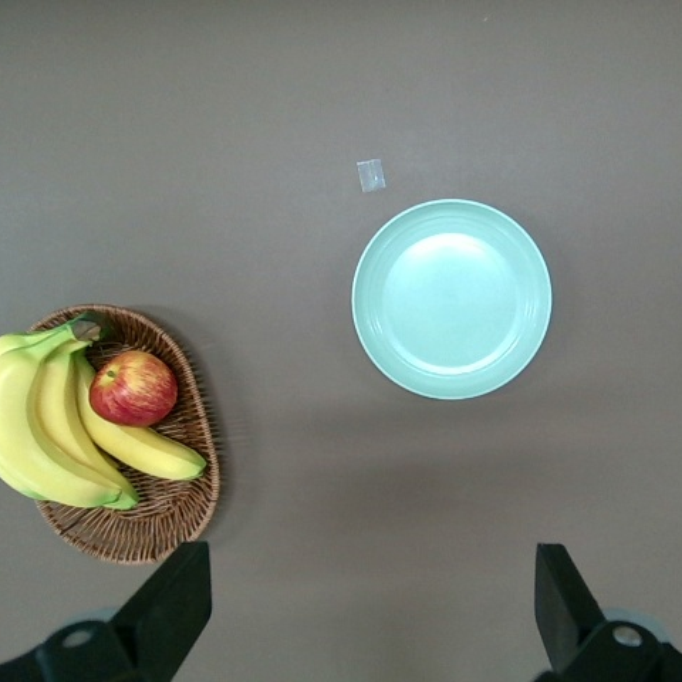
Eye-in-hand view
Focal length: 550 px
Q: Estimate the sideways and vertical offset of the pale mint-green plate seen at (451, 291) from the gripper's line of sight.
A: Right by 52 millimetres and up by 83 millimetres.
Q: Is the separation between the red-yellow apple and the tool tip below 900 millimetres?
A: Yes.
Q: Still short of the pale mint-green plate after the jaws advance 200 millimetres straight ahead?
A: Yes.
